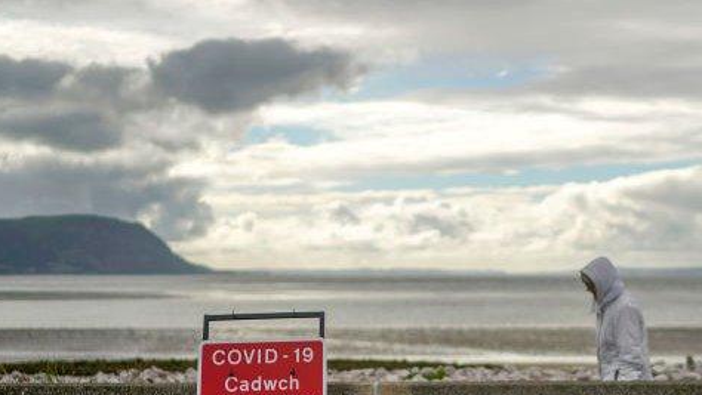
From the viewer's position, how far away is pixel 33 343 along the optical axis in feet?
134

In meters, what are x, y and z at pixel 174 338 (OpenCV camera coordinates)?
(-6.14, 4.93, 43.20)

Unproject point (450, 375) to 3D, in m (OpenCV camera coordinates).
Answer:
(1.70, 3.04, 20.63)

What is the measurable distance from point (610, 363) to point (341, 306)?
2744 inches

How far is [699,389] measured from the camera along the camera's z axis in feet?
23.2

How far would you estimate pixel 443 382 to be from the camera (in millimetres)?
7459

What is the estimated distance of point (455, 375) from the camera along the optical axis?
20789 millimetres

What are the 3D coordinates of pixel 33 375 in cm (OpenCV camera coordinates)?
(-478, 270, 1894)

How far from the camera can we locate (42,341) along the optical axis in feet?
141

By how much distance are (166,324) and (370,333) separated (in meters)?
11.2

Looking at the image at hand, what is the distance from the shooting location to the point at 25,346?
3902cm

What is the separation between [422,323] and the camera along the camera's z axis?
5496cm

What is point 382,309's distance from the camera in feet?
235

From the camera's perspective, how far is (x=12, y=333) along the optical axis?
4662 cm
